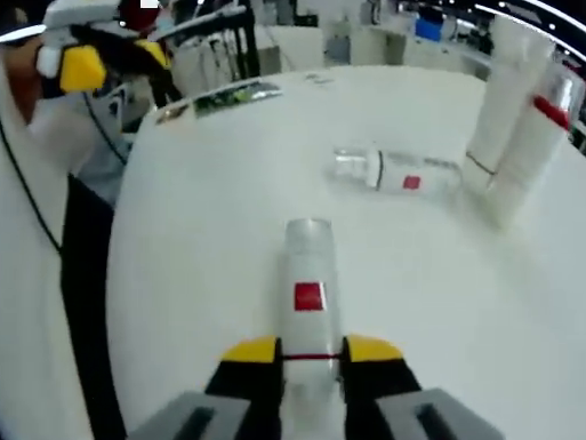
distance from camera to the point at (410, 248) - 6.4 inches.
the point at (370, 44) distance from lens - 104.1 inches.
distance camera to the point at (352, 106) - 13.0 inches.
the point at (360, 319) observed depth - 5.3 inches.
the point at (506, 160) depth from viewpoint - 5.6 inches.
sensor-to-point at (470, 168) distance - 7.5 inches.
